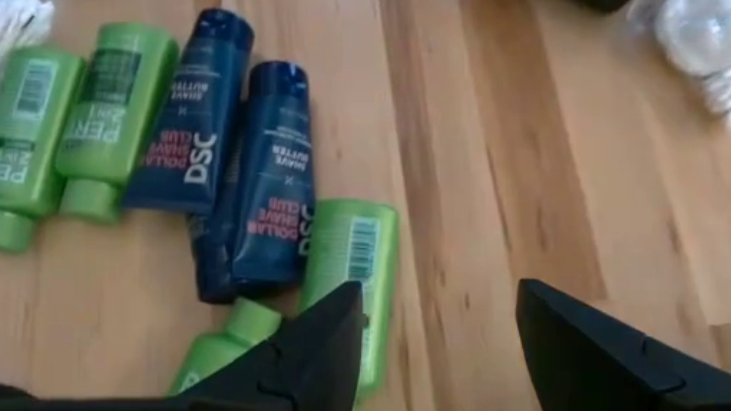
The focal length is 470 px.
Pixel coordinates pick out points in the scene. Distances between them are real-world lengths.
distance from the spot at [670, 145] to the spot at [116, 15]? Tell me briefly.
Roughly 12.0 inches in a straight line.

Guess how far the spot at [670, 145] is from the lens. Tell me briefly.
About 9.0 inches from the camera.

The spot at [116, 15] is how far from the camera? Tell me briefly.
10.6 inches, roughly.

